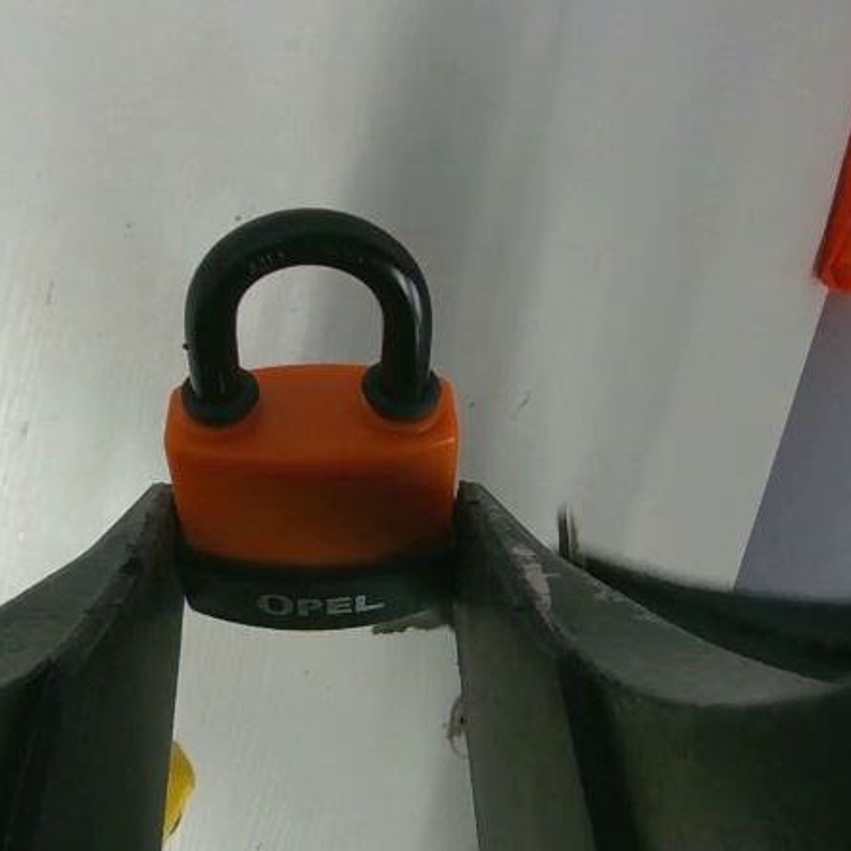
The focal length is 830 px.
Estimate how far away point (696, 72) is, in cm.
45.5
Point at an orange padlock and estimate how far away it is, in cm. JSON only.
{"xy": [312, 446], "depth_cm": 12.1}
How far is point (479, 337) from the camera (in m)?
0.40
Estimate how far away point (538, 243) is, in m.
0.41
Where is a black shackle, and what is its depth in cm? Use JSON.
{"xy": [306, 235], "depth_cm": 10.5}
